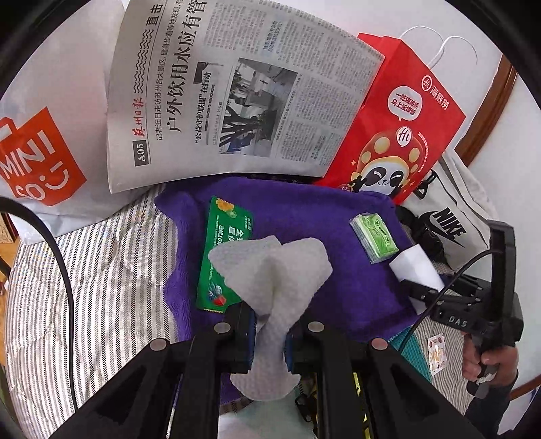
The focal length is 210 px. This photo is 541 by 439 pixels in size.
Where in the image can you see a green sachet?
(212, 280)

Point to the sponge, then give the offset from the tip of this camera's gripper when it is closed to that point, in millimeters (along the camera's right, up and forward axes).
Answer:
(418, 267), offset (184, -5, 72)

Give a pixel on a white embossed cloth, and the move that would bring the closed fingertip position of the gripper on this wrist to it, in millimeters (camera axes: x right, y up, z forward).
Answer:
[271,270], offset (2, 17, -29)

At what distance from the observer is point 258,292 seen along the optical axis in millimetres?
98

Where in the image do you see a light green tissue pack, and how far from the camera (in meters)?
[374, 236], 0.261 meters

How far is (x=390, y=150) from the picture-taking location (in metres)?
0.252

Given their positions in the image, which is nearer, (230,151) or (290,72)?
(290,72)

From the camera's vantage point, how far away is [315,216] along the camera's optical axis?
0.280 metres

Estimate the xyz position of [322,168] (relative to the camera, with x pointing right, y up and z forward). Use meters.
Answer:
(0.074, 0.089, 0.262)

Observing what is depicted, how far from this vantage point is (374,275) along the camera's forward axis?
25.3 cm

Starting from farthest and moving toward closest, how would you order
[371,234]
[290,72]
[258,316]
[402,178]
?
[402,178]
[371,234]
[290,72]
[258,316]

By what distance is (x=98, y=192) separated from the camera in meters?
0.146

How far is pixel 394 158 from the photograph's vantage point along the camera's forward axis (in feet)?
0.860

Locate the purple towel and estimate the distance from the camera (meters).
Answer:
[304, 209], 0.275 meters

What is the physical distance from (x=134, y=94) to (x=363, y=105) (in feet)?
0.794

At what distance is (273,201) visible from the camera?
0.254 metres

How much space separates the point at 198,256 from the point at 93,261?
11.8 cm

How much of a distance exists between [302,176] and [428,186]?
0.283m

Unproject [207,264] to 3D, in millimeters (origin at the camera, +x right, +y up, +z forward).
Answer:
(-53, -27, 179)

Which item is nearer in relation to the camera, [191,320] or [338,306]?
[191,320]

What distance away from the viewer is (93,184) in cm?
13.3

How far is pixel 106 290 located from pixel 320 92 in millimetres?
291

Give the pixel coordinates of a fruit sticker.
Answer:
(436,351)
